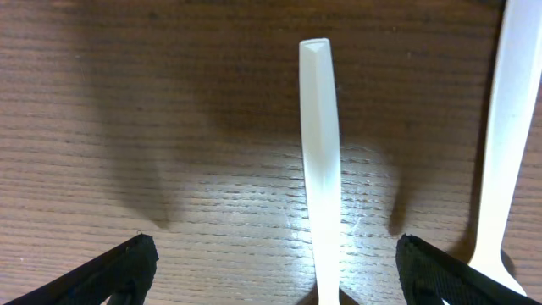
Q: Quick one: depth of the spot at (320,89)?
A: Roughly 8.0cm.
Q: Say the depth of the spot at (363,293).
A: Roughly 11.6cm from the viewpoint.
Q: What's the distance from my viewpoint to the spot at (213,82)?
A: The camera is 8.1cm from the spot at (213,82).
